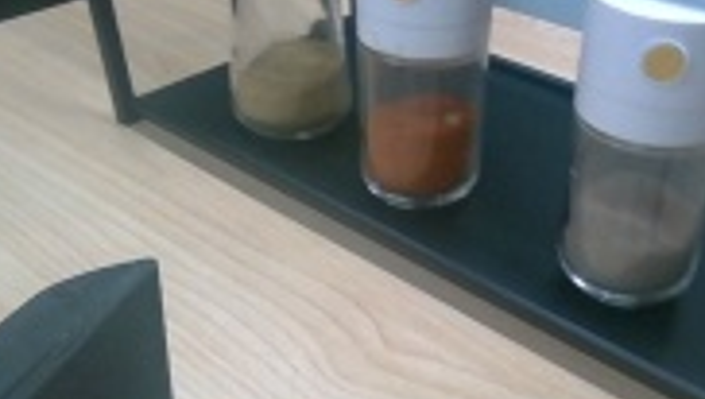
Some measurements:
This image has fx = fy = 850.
1. Of the point at column 652, row 323 and the point at column 261, row 1, which sits deeper in the scene? Use a full sentence.
Of the two, the point at column 652, row 323 and the point at column 261, row 1, the farther is the point at column 261, row 1.
2. How far does the camera sit from the point at column 300, row 242? Use a full sentence.
Relative to the camera, the point at column 300, row 242 sits at a depth of 41.1 cm.
3. Do you think the point at column 29, row 79 or the point at column 675, row 257 is closer to the camera? Use a full sentence.
Depth-wise, of the point at column 29, row 79 and the point at column 675, row 257, the nearer is the point at column 675, row 257.
4. Is the point at column 48, row 21 farther from the camera than the point at column 75, row 106, or is it the other way around? Use a full sentence.
Of the point at column 48, row 21 and the point at column 75, row 106, the camera is farther from the point at column 48, row 21.
5. What is the direct line distance between the point at column 652, row 323 and the point at column 300, row 242? Reply in plain English.
Straight-line distance, the point at column 652, row 323 to the point at column 300, row 242: 16.9 cm.
